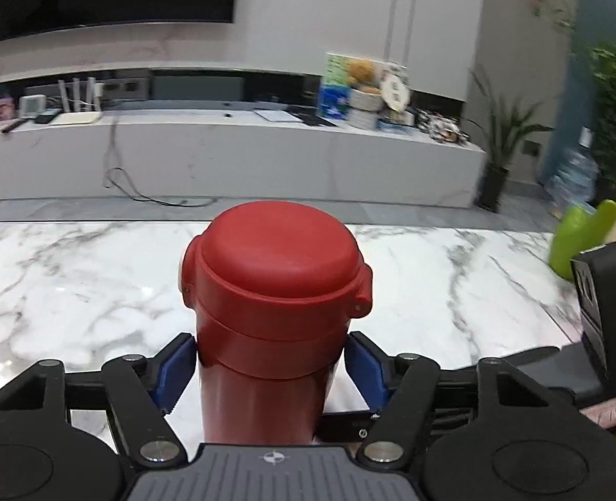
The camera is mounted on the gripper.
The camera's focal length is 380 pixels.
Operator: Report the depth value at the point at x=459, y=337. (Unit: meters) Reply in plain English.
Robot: 0.37 m or so.
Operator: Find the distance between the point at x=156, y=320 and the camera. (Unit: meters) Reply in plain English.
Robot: Its depth is about 0.33 m.
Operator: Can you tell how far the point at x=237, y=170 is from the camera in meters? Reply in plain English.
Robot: 1.45 m.
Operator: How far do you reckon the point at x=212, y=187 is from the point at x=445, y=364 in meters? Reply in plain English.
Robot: Best guess: 1.29 m.
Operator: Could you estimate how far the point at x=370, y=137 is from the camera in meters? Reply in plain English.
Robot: I'd estimate 1.50 m.
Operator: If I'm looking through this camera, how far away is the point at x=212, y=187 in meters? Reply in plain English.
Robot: Looks like 1.46 m.
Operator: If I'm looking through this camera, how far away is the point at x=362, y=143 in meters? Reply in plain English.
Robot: The point at x=362, y=143 sits about 1.50 m away.
